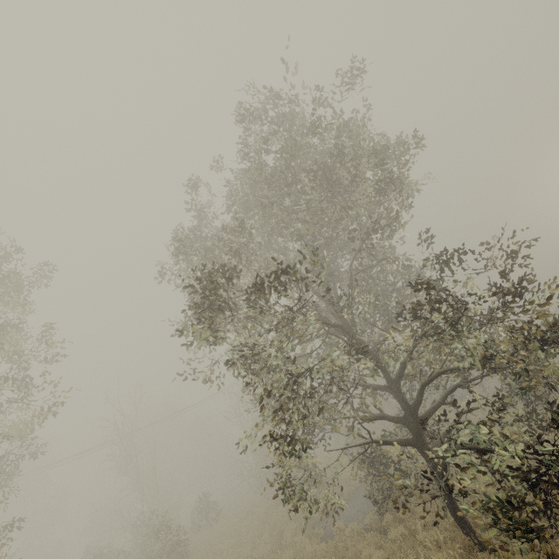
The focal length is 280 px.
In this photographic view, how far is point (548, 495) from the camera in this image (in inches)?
197

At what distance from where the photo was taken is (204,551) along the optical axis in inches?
739

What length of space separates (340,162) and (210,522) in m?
32.4

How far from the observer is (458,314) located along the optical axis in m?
6.65

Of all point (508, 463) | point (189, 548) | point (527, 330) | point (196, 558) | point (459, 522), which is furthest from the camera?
point (189, 548)

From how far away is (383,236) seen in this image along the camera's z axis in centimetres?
890

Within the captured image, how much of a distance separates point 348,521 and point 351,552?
4.48 m

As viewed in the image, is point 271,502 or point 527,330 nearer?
point 527,330

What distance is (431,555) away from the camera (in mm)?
7520

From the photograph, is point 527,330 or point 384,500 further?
point 384,500

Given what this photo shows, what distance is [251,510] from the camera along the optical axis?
2245 cm

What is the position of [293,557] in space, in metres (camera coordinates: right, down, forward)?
(0.64, 12.45, 12.51)

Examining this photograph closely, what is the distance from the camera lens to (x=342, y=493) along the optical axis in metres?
18.1

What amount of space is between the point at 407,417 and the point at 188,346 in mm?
7446

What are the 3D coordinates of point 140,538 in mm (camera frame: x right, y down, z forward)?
(-11908, 22136, 23891)

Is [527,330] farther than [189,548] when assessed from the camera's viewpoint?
No

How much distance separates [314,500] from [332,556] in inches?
294

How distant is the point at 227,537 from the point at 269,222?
22498 millimetres

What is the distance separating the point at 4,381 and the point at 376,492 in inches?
576

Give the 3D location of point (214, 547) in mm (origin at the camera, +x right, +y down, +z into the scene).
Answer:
(-4260, 17525, 18297)

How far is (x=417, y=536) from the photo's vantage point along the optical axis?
9156 millimetres

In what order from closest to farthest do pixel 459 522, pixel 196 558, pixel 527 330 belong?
pixel 527 330 < pixel 459 522 < pixel 196 558
